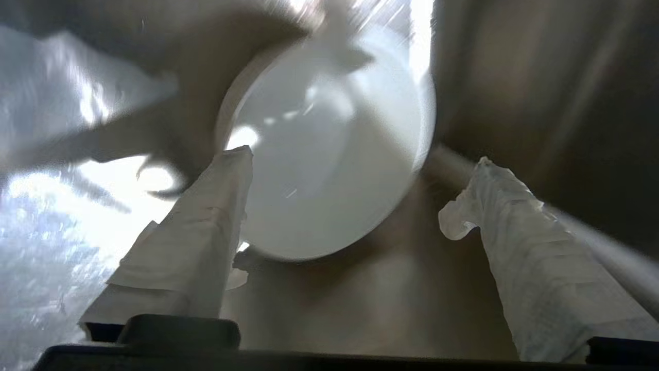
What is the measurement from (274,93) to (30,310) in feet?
0.546

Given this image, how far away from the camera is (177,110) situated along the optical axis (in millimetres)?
165

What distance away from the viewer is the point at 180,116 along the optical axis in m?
0.167

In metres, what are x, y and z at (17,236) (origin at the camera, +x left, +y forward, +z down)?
(0.143, 0.150, 0.023)

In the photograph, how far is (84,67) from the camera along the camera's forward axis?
13.6 cm

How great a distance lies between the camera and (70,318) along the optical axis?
0.582 ft

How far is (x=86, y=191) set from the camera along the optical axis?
158mm

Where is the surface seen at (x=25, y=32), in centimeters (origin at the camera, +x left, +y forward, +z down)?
(11.2, 12.1, -5.7)

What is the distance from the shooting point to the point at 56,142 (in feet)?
0.469

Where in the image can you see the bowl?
(330, 154)

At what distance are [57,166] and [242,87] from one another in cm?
9.1

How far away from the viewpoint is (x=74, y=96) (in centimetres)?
13.9

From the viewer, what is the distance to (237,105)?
0.175 metres

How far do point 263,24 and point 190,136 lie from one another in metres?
0.068
